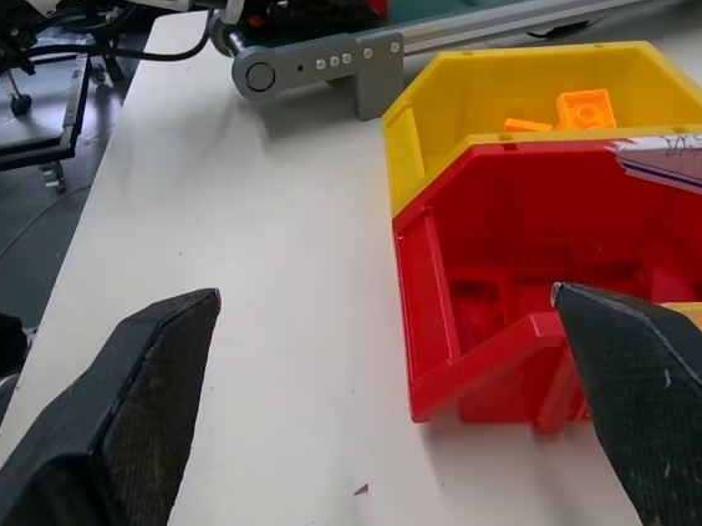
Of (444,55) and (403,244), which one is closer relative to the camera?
(403,244)

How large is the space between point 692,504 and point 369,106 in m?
0.372

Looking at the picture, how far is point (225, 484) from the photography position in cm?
20.2

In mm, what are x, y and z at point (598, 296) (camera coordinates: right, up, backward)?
(45, -6, -90)

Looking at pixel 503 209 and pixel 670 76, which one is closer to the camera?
pixel 503 209

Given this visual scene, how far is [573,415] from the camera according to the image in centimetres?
18.6

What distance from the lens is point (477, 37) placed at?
40.7 cm

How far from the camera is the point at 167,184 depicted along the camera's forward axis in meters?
0.359

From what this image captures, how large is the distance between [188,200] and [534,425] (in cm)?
26.1

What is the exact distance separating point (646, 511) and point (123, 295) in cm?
27.6

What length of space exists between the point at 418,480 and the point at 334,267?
0.412ft

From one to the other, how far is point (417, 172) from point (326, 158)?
0.118 m

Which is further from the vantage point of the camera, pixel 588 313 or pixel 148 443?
pixel 588 313

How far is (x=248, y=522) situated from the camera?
0.191 meters

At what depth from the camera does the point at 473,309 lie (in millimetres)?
251

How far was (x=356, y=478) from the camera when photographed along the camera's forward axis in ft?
0.660

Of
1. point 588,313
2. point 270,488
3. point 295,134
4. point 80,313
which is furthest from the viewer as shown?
point 295,134

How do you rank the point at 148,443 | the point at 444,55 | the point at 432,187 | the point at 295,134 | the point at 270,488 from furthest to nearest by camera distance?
1. the point at 295,134
2. the point at 444,55
3. the point at 432,187
4. the point at 270,488
5. the point at 148,443

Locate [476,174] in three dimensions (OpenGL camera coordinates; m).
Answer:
(0.059, 0.041, -0.231)

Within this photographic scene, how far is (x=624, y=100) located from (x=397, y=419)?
25.1 cm

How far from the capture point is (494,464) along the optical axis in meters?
0.201

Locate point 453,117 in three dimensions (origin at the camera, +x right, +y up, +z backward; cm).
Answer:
(7.0, 9.9, -33.4)

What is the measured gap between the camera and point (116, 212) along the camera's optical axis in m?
0.339
